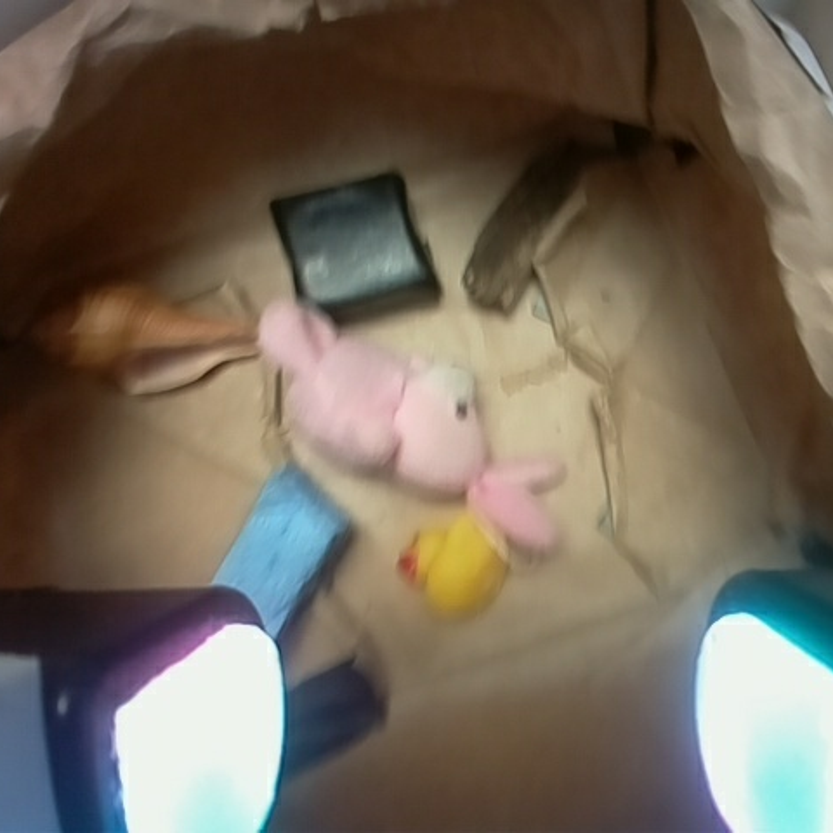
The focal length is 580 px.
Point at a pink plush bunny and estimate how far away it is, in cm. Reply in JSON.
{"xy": [377, 408], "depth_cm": 17.3}
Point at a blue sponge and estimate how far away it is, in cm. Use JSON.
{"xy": [297, 533], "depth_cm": 17.5}
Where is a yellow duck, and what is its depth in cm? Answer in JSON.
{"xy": [455, 563], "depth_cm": 18.2}
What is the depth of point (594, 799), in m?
0.19
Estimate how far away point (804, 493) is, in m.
0.18
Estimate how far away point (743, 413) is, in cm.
20.1
